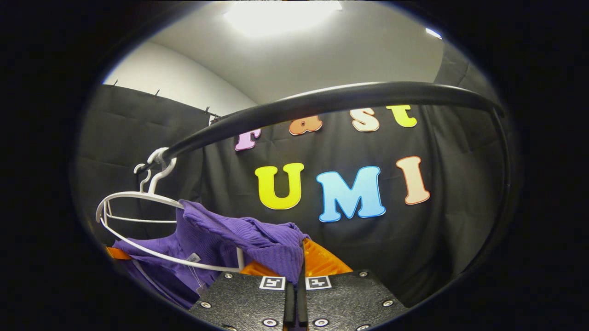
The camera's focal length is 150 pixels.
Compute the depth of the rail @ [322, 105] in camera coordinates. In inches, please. About 2.8 inches
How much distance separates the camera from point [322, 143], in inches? About 35.5 inches
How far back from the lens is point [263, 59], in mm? About 1679 millimeters
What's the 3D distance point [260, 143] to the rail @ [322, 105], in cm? About 101.0 centimeters
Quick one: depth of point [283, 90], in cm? About 268.2 centimeters
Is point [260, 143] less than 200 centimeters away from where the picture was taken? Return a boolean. True
